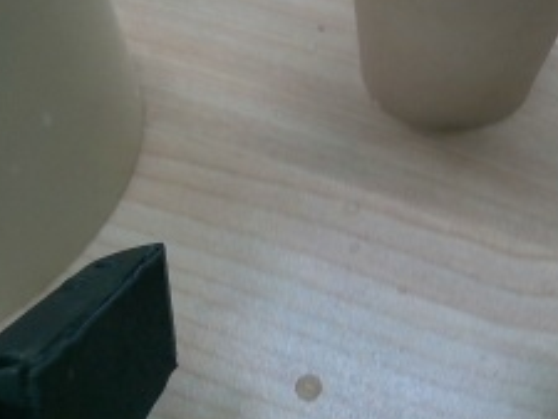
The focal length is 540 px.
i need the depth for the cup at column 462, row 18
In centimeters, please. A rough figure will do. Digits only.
12
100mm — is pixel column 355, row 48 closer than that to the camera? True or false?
false
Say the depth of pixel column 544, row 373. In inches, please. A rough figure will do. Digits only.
4
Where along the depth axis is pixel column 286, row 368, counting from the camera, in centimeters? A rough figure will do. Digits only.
12
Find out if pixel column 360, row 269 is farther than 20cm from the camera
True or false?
false
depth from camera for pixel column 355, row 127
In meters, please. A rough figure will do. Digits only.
0.16
